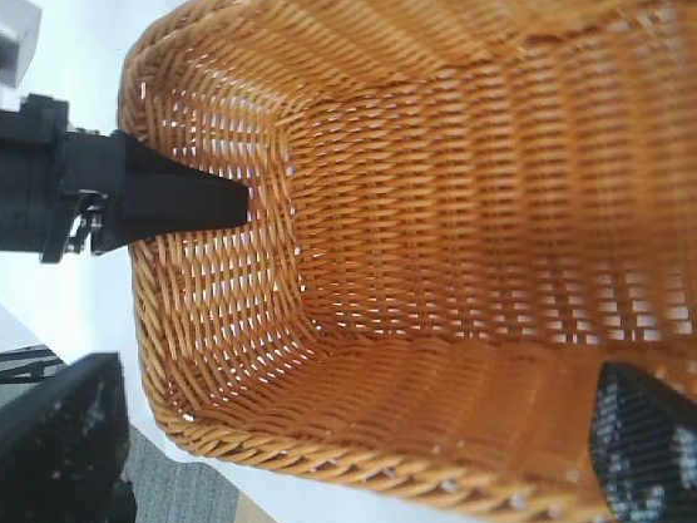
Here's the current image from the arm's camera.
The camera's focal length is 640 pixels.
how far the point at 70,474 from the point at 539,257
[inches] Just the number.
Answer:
7.7
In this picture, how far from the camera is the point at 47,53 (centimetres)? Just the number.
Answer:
56.7
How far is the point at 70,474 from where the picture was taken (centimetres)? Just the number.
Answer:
10.2
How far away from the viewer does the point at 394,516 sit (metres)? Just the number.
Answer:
0.363
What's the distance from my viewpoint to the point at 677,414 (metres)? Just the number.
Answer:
0.097
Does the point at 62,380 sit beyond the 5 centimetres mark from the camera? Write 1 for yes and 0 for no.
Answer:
1
